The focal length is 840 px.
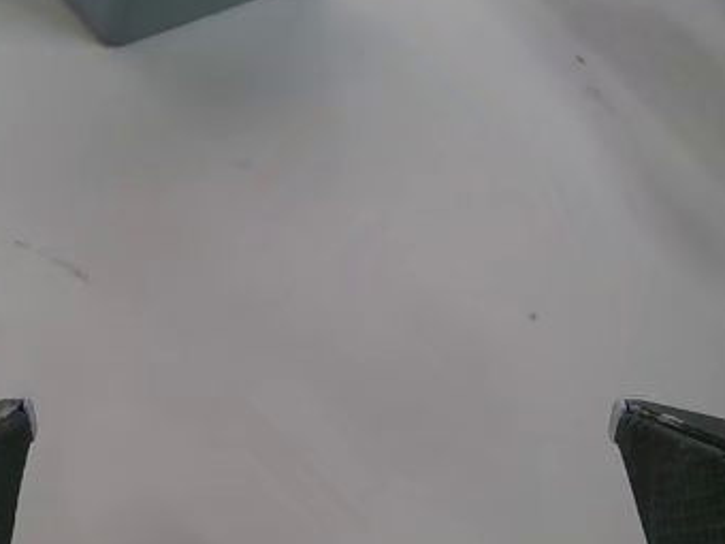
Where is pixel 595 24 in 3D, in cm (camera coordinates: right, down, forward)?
(7.9, -8.4, 31.5)

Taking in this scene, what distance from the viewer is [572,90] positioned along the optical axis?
28.0 cm

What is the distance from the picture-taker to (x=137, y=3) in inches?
7.21

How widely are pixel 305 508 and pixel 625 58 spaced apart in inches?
8.72

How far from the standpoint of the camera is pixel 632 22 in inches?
13.02

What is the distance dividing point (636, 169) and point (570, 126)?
2.5 cm

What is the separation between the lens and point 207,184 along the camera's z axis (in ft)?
0.591

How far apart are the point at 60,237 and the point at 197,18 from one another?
0.254ft

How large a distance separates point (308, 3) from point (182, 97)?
0.060m

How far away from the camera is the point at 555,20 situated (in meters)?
0.301

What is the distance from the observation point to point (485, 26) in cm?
27.6

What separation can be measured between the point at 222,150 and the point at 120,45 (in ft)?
0.110

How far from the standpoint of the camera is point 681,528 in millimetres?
89

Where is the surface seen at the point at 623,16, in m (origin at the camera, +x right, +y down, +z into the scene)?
(0.093, -0.091, 0.329)

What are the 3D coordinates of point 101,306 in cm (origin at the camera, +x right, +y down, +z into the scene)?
(-4.8, 0.6, 15.1)

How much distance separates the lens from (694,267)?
0.842 ft

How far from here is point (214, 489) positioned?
14.2 centimetres
